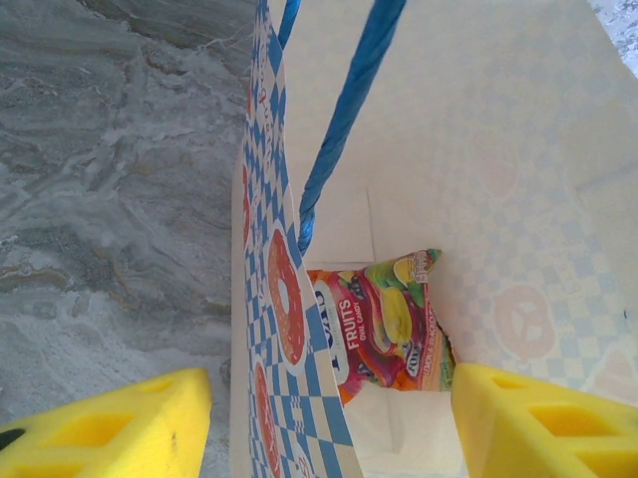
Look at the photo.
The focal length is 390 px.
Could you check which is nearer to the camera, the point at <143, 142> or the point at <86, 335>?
point at <86, 335>
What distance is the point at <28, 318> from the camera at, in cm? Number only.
31.9
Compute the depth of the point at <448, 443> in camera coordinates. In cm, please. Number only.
39.2
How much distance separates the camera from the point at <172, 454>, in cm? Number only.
7.3
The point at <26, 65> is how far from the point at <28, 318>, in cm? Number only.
25.0
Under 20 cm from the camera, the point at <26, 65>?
No
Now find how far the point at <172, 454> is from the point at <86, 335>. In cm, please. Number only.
31.0
